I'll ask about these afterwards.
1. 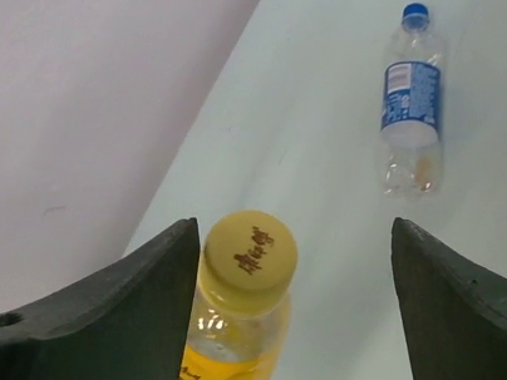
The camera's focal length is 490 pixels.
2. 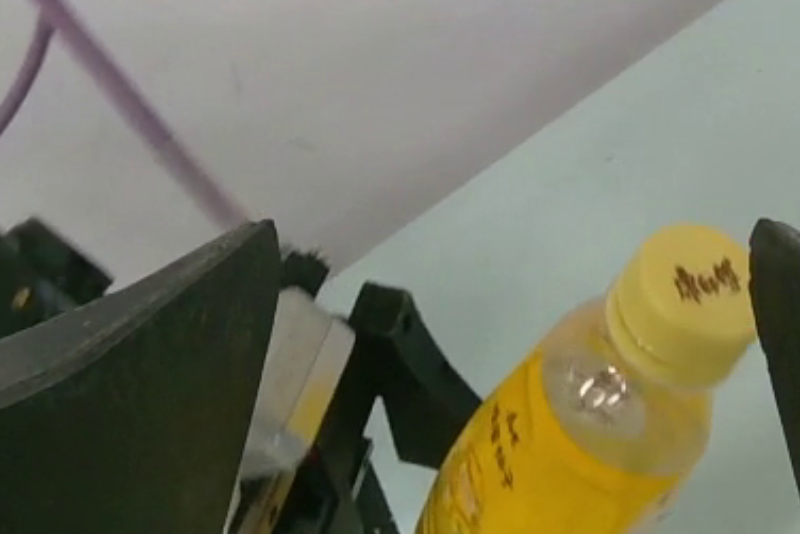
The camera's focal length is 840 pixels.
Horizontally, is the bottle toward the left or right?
right
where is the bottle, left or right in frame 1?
right
